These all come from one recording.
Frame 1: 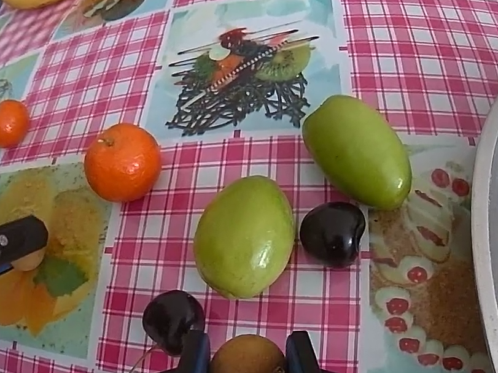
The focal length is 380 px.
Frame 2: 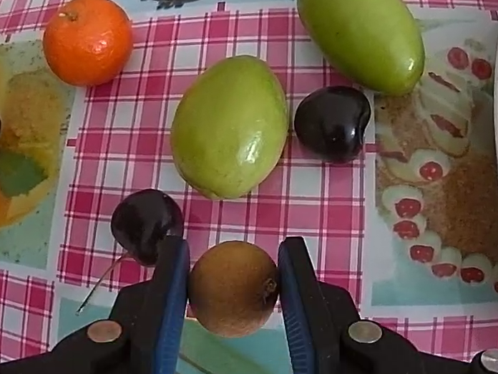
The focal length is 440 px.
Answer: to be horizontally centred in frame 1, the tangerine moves right.
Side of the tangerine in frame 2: left.
